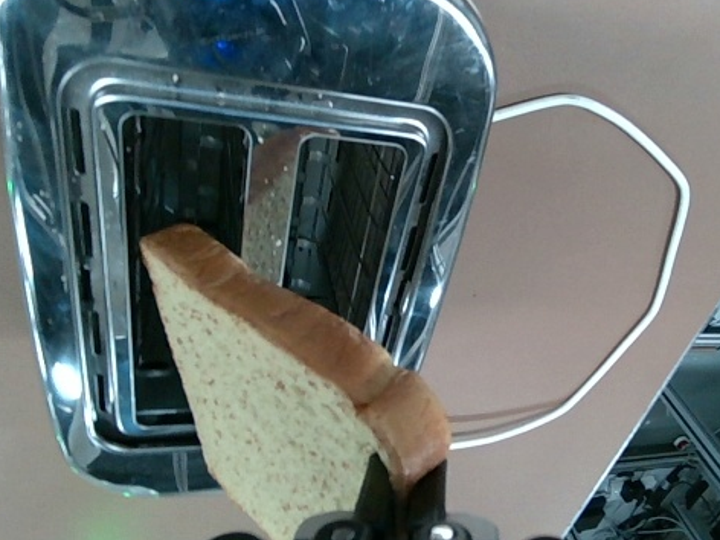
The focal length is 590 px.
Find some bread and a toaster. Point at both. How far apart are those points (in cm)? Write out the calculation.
Bread: pixel (295, 395), depth ≈ 15.8 cm
Toaster: pixel (260, 75), depth ≈ 17.5 cm
Gap across the image ≈ 9.3 cm
Depth gap = 17.5 − 15.8 = 1.7 cm
Straight-line distance = √(gap across the image² + depth gap²) = √(9.3² + 1.7²) = 9.5 cm
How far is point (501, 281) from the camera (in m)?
0.507
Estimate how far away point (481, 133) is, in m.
0.210
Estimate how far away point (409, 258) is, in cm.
23.3
